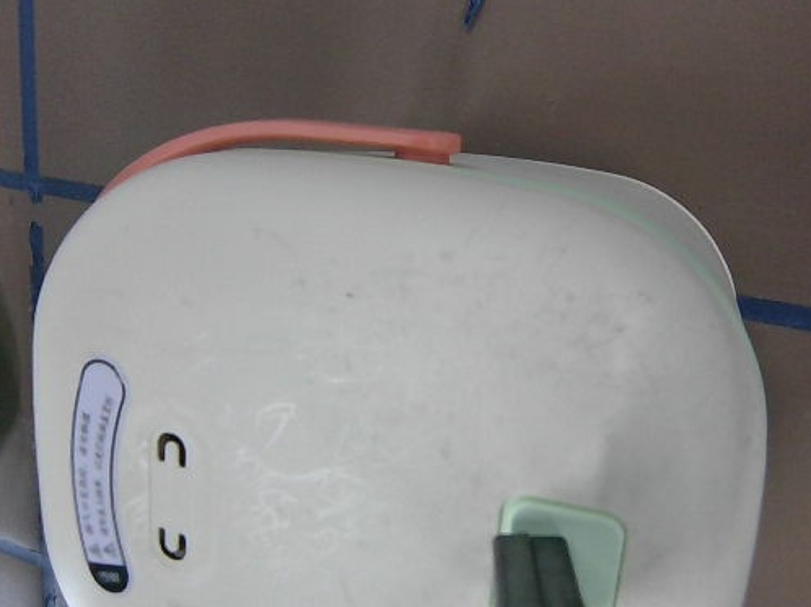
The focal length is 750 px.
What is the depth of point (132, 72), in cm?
37.4
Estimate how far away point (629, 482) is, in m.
0.149
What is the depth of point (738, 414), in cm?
15.1
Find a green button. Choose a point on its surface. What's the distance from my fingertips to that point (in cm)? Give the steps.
Where the fingertips would meet: pixel (531, 587), depth ~ 16.0 cm
Green button: pixel (596, 547), depth ~ 15.1 cm
Forward = object depth - fingertip depth = 15.1 - 16.0 = -0.9 cm
Right of the fingertips ~ 1.3 cm
Down from the fingertips ~ -1.1 cm
Total distance = sqrt(forward**2 + right**2 + down**2) = sqrt((-0.9)**2 + 1.3**2 + (-1.1)**2) = 1.9 cm
